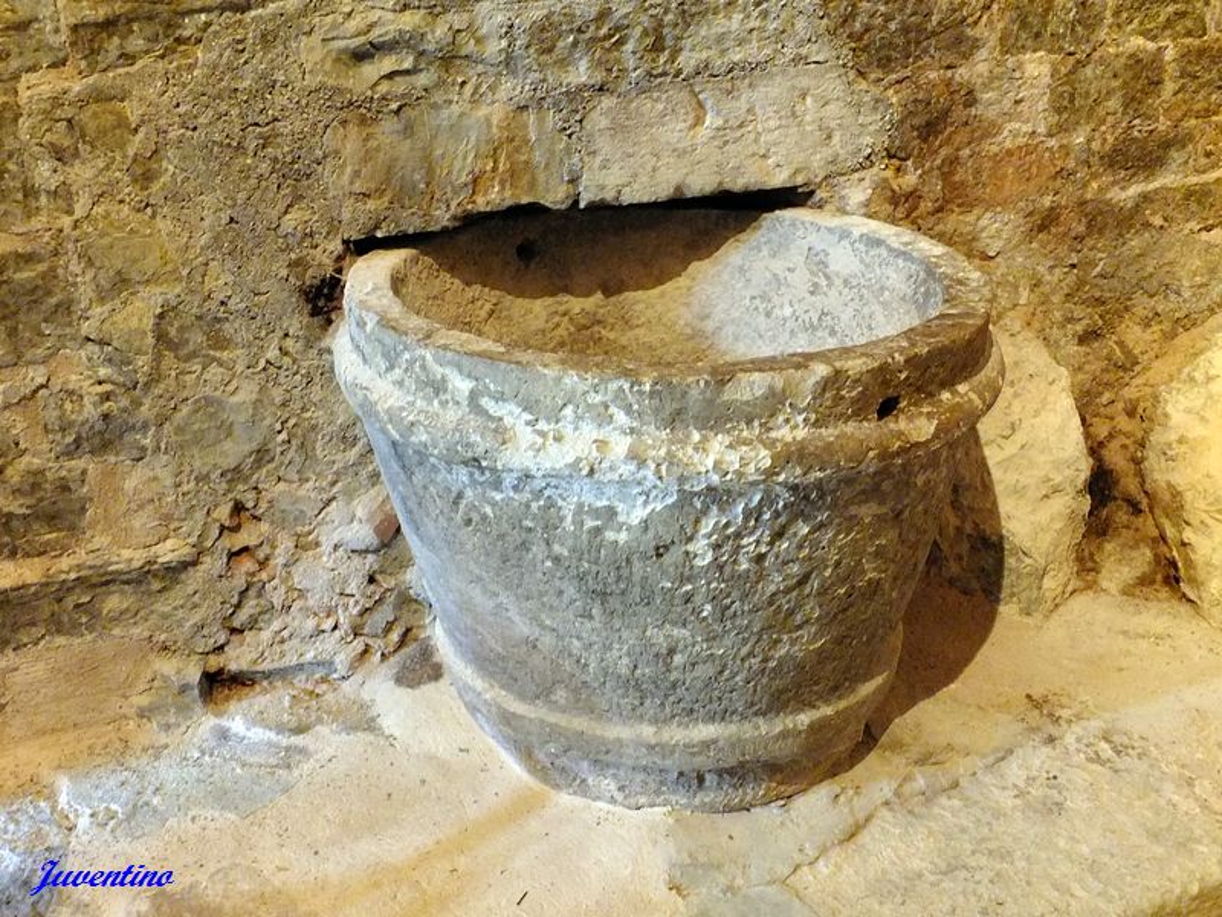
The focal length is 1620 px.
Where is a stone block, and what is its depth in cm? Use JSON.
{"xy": [730, 135], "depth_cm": 181.0}
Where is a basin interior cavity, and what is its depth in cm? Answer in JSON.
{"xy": [671, 286], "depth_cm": 192.4}
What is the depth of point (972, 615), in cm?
196.9
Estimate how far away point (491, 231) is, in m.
1.84
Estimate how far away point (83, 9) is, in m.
1.61
